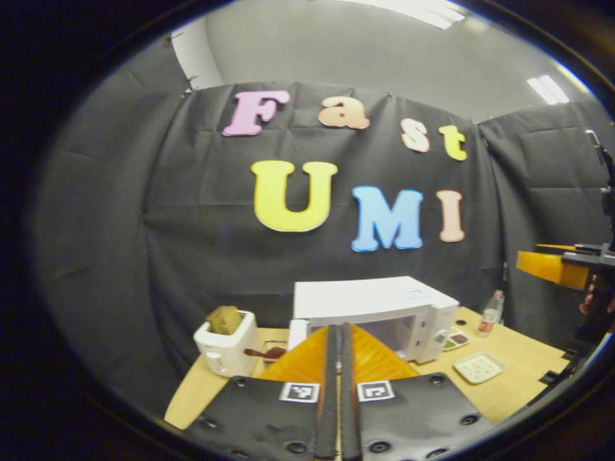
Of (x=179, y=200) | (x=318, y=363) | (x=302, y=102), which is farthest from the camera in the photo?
(x=302, y=102)

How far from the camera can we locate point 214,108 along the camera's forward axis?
778mm

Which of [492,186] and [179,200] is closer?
[179,200]

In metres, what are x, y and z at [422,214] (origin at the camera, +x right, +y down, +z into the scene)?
(0.561, -0.091, 0.889)

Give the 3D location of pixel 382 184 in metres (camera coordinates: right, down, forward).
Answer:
(0.338, -0.243, 0.874)

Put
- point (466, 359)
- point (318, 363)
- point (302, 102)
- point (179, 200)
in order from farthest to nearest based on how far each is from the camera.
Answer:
point (302, 102)
point (179, 200)
point (466, 359)
point (318, 363)

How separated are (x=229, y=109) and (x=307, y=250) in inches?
34.43

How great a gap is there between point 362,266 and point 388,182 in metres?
0.458

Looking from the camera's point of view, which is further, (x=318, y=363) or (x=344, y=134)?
(x=344, y=134)

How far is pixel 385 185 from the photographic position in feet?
2.874

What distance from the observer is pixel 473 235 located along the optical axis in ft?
2.928

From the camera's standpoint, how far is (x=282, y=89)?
0.854m

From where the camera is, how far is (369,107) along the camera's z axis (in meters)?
0.880

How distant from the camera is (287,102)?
84.5cm

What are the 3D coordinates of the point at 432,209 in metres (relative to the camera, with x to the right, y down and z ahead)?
(0.631, -0.129, 0.895)

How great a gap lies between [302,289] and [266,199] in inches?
16.53

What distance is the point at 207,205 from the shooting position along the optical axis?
0.752m

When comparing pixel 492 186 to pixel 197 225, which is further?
pixel 492 186

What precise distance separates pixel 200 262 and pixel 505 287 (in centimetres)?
149.2

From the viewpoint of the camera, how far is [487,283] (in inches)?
32.80

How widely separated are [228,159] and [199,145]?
18.1cm

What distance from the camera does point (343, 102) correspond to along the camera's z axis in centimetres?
87.8

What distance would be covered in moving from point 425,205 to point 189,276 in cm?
114.8
